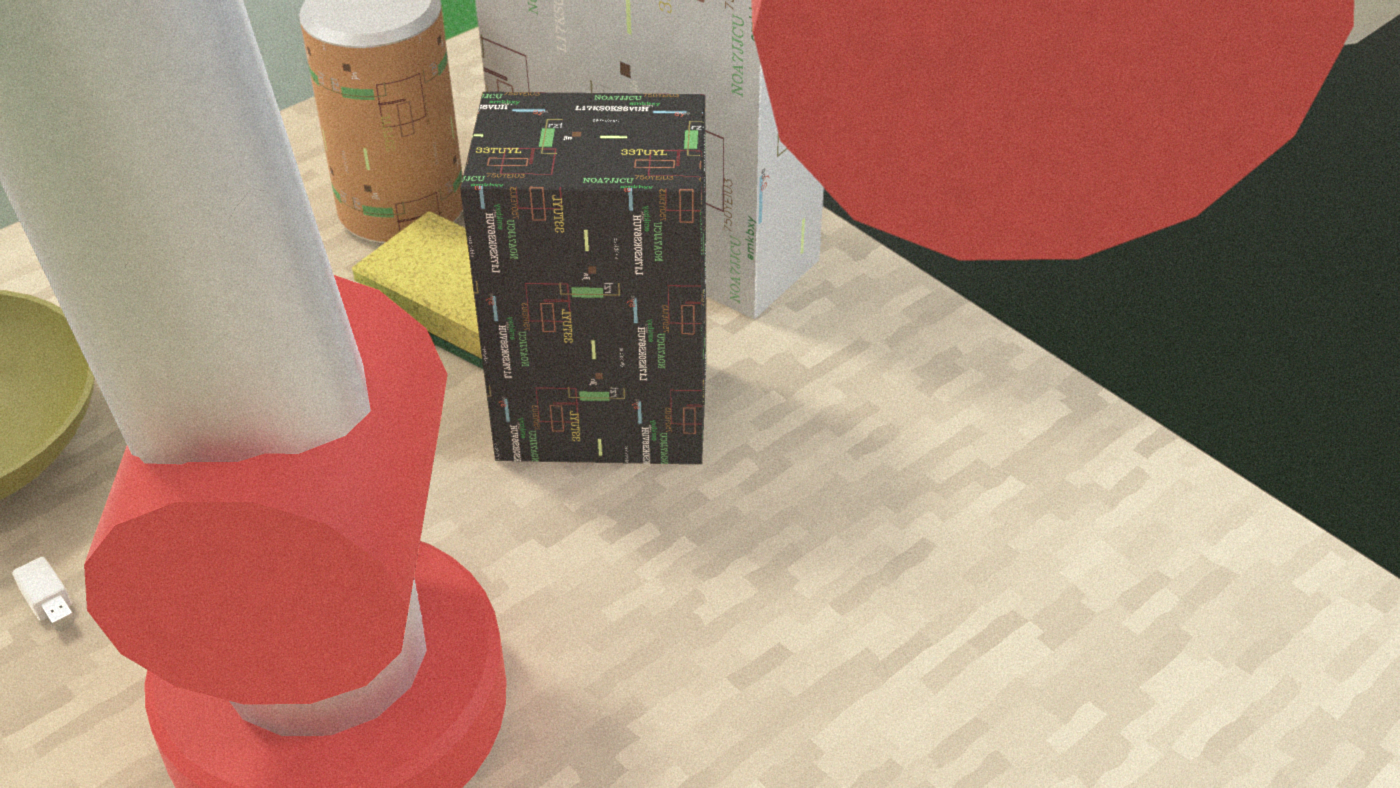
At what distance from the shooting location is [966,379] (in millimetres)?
769

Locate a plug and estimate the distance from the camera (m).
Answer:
(45, 593), 0.663 m

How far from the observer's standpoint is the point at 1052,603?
672 millimetres

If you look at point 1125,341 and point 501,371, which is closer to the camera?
point 501,371

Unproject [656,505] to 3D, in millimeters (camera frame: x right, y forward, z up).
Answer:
(-19, 712, -48)

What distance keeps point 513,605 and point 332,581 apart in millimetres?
176

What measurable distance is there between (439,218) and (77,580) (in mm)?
247

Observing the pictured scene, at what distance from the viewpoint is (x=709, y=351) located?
784 millimetres

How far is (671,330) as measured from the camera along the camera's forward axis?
0.68 meters

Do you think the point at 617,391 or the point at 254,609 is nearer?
the point at 254,609

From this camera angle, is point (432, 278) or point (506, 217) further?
point (432, 278)

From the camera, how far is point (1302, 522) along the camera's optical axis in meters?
0.70

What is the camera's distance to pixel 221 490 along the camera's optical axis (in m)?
0.48

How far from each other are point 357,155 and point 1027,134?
565 mm

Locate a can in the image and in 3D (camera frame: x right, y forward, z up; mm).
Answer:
(384, 111), at (-149, 786, 133)

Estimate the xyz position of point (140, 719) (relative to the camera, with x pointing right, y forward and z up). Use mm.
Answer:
(-212, 633, -124)

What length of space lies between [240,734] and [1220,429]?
2.273 feet

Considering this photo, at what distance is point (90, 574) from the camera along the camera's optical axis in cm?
50.1

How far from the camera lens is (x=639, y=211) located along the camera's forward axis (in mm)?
635
